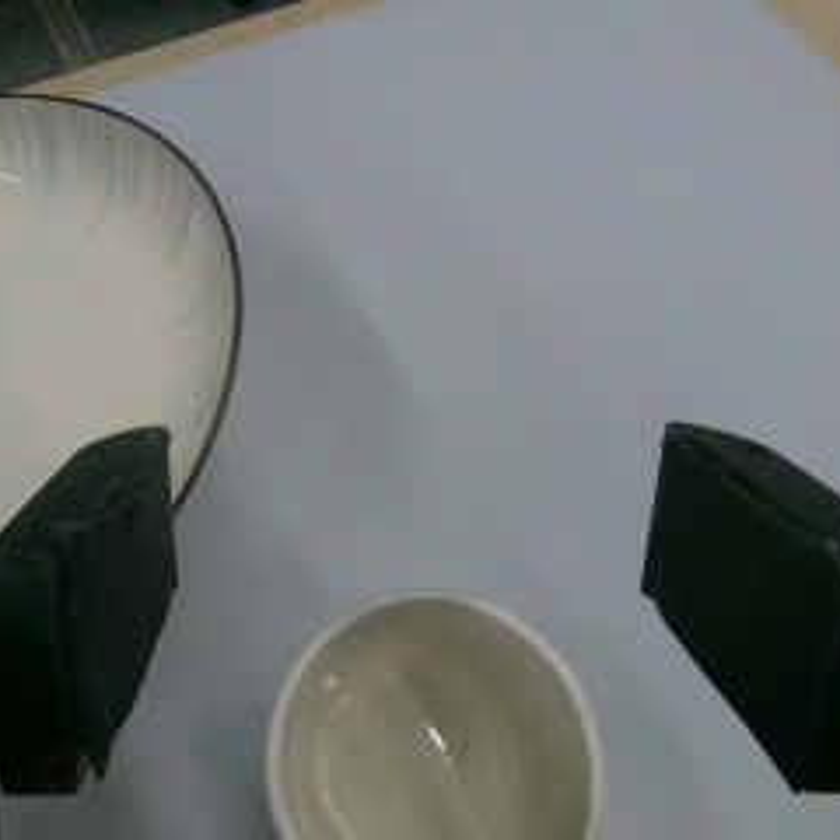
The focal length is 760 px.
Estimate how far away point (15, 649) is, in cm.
6.6
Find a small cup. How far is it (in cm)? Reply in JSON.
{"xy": [435, 726], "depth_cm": 19.7}
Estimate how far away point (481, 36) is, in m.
0.325
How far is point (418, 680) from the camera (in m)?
0.196
